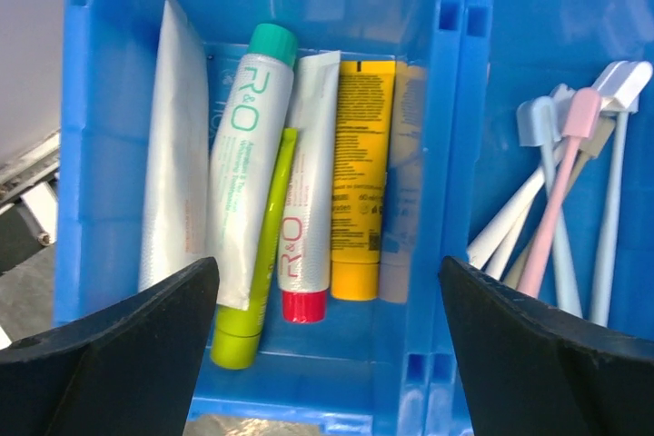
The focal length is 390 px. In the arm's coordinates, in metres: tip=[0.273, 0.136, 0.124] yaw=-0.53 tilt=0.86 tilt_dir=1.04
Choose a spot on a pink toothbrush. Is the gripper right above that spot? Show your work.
Pink toothbrush: pixel (585, 104)
Going straight down, the gripper lands at: (330, 246)
Gap right in the picture: about 0.138 m
Gap up in the picture: about 0.077 m
Picture right, in the arm's axes = (cos(yaw), sin(yaw)) = (cos(-0.53), sin(-0.53)) = (0.863, -0.506)
Picture up, in the arm's axes = (-sin(yaw), cos(yaw)) = (0.506, 0.863)
Move = gap right * picture right + gap up * picture up = 0.138 * (0.863, -0.506) + 0.077 * (0.506, 0.863) = (0.158, -0.003) m
New position = tip + move = (0.273, 0.136) + (0.158, -0.003) = (0.431, 0.133) m
Length of the move = sqrt(0.158^2 + (-0.003)^2) = 0.158 m
Lined up (within 0.02 m)? 0.158 >= 0.02, so no
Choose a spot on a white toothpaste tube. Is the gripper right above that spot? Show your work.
White toothpaste tube: pixel (303, 238)
Going straight down, the gripper lands at: (330, 246)
Gap right in the picture: about -0.016 m
Gap up in the picture: about 0.006 m
Picture right, in the arm's axes = (cos(yaw), sin(yaw)) = (cos(-0.53), sin(-0.53)) = (0.863, -0.506)
Picture up, in the arm's axes = (-sin(yaw), cos(yaw)) = (0.506, 0.863)
Move = gap right * picture right + gap up * picture up = -0.016 * (0.863, -0.506) + 0.006 * (0.506, 0.863) = (-0.011, 0.013) m
New position = tip + move = (0.273, 0.136) + (-0.011, 0.013) = (0.262, 0.149) m
Length of the move = sqrt((-0.011)^2 + 0.013^2) = 0.017 m
Lined up (within 0.02 m)? 0.017 < 0.02, so yes
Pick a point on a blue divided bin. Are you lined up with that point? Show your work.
Blue divided bin: pixel (351, 374)
Going straight down, the gripper lands at: (330, 246)
Gap right in the picture: about 0.012 m
Gap up in the picture: about -0.082 m
Picture right, in the arm's axes = (cos(yaw), sin(yaw)) = (cos(-0.53), sin(-0.53)) = (0.863, -0.506)
Picture up, in the arm's axes = (-sin(yaw), cos(yaw)) = (0.506, 0.863)
Move = gap right * picture right + gap up * picture up = 0.012 * (0.863, -0.506) + (-0.082) * (0.506, 0.863) = (-0.031, -0.077) m
New position = tip + move = (0.273, 0.136) + (-0.031, -0.077) = (0.242, 0.059) m
Length of the move = sqrt((-0.031)^2 + (-0.077)^2) = 0.083 m
Lined up (within 0.02 m)? 0.083 >= 0.02, so no
